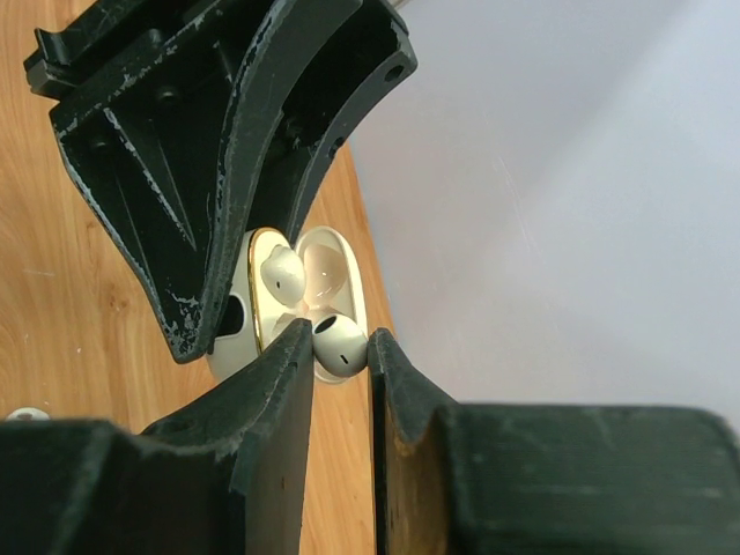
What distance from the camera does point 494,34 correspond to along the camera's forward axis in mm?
708

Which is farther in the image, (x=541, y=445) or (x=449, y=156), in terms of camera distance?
(x=449, y=156)

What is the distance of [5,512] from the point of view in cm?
3.0

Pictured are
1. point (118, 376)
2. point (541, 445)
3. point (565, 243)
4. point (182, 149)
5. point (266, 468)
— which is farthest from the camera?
point (565, 243)

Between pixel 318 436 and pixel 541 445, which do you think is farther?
pixel 318 436

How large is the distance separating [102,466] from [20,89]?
530 millimetres

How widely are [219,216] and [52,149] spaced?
0.40 metres

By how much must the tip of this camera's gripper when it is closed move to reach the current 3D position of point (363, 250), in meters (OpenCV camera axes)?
(-0.001, -0.060, 0.630)

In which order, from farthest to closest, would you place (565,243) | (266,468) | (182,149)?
(565,243), (182,149), (266,468)

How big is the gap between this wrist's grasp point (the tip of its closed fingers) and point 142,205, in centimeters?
7.4

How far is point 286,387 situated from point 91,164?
0.10 meters

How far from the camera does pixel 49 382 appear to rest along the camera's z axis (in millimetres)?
380

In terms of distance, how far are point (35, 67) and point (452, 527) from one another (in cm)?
16.4

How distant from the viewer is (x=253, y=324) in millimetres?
148

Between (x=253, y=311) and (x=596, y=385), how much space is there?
0.57 metres

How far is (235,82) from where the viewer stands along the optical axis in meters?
0.12

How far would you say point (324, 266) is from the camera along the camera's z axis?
16.3 centimetres

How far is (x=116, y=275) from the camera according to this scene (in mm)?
450

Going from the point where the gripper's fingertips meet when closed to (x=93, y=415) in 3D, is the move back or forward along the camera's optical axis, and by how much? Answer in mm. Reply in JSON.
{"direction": "forward", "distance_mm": 248}

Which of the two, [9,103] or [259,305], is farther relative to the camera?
[9,103]

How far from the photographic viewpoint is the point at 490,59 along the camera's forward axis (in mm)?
709

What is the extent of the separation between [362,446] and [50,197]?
0.45 m

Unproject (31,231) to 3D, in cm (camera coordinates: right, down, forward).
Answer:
(-28.2, -3.8, 40.5)

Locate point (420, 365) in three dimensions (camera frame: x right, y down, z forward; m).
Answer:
(0.076, 0.133, 0.752)

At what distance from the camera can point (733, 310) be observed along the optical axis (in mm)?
532

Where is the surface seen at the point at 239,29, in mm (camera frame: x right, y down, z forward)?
(-34, -65, 127)

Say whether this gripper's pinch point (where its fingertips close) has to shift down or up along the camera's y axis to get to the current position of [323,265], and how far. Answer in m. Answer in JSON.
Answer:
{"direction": "up", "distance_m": 0.021}
